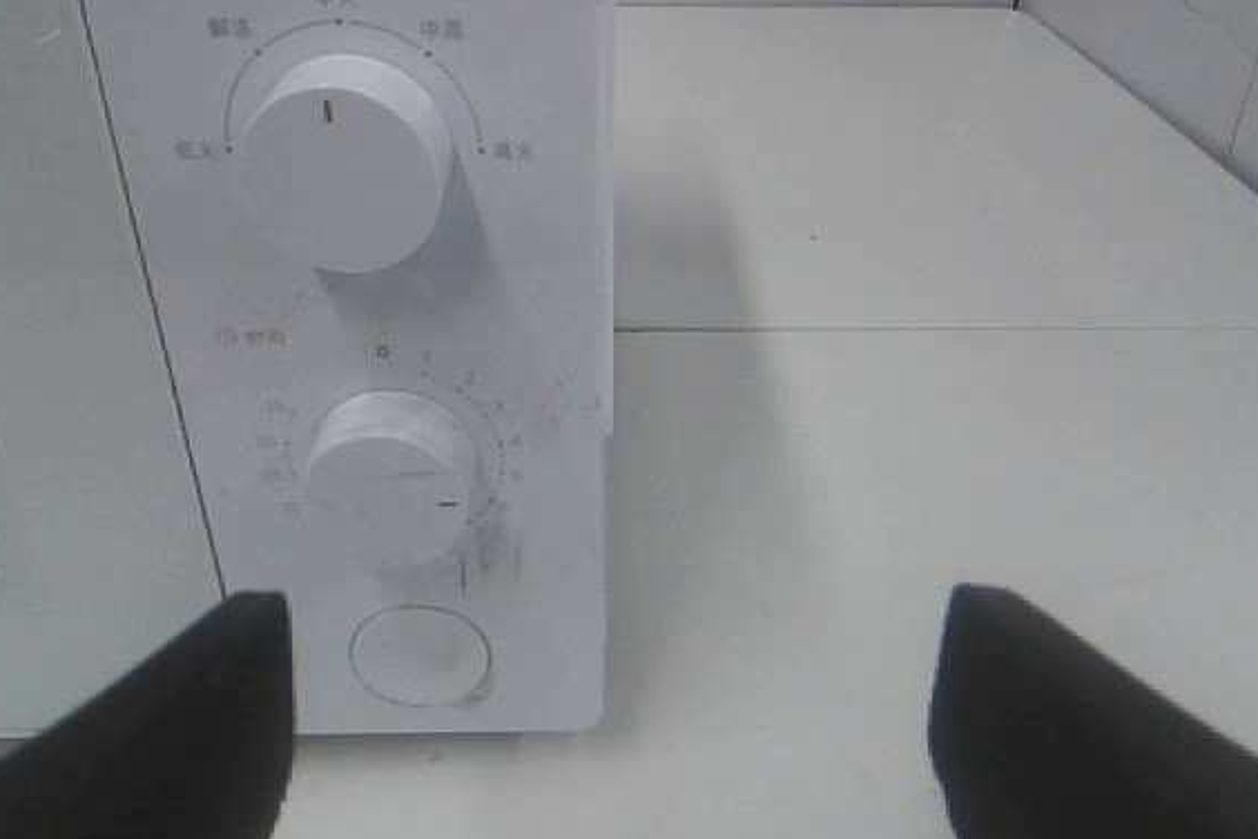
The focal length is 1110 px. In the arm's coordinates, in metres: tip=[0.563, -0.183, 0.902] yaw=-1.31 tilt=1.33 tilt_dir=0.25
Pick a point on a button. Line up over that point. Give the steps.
Button: pixel (424, 657)
Going straight down, the gripper lands: below the picture
Error right in the picture ≈ -0.040 m
Error up in the picture ≈ 0.116 m
Picture right, in the arm's axes = (cos(yaw), sin(yaw)) = (cos(-1.31), sin(-1.31)) = (0.258, -0.966)
Picture up, in the arm's axes = (-sin(yaw), cos(yaw)) = (0.966, 0.258)
Move = error right · picture right + error up · picture up = -0.040 · (0.258, -0.966) + 0.116 · (0.966, 0.258) = (0.102, 0.069) m
Goal = tip + move = (0.563, -0.183) + (0.102, 0.069) = (0.665, -0.114) m
Distance to move = √(0.102² + 0.069²) = 0.123 m
Lined up already (within 0.02 m)? 0.123 ≥ 0.02, so no
